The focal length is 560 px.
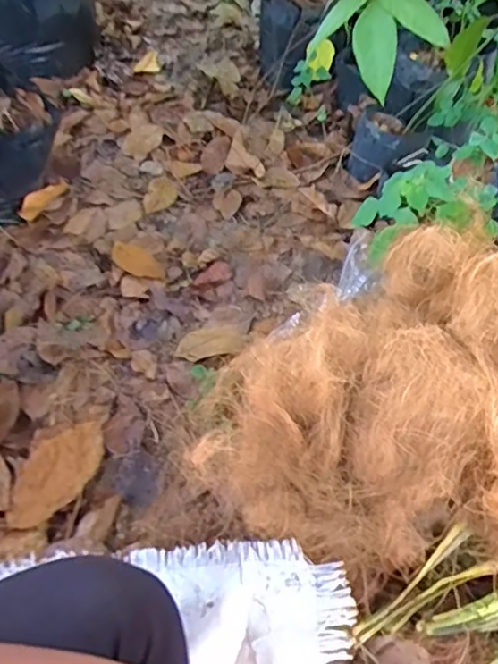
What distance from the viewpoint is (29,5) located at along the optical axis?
3.487 feet

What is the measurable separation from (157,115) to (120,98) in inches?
5.53

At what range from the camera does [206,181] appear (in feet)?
3.268

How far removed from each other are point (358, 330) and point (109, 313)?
0.353 meters

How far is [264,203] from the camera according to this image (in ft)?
3.137

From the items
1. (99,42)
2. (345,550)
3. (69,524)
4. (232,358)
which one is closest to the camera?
(345,550)

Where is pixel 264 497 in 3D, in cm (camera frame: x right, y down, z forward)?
(1.6, 17.2, 60.5)

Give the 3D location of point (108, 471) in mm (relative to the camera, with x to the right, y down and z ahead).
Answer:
(-163, 160, 670)

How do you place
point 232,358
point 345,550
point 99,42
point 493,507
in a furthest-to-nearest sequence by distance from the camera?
point 99,42
point 232,358
point 345,550
point 493,507

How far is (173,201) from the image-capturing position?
0.957m

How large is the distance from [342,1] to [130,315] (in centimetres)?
49.5

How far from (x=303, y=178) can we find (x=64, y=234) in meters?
0.423

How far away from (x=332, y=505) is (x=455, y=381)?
0.178 metres

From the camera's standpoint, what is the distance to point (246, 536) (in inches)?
23.90

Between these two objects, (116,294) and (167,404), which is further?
(116,294)

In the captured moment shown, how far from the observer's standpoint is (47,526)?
625mm

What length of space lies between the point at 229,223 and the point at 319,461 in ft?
1.540

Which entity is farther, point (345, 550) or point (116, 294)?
point (116, 294)

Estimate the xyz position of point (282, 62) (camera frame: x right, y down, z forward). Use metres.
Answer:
(0.067, -0.534, 1.059)

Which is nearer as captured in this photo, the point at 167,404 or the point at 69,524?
the point at 69,524

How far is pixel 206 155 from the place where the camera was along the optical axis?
40.14 inches

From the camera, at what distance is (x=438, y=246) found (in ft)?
2.155

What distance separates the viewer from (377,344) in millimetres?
608
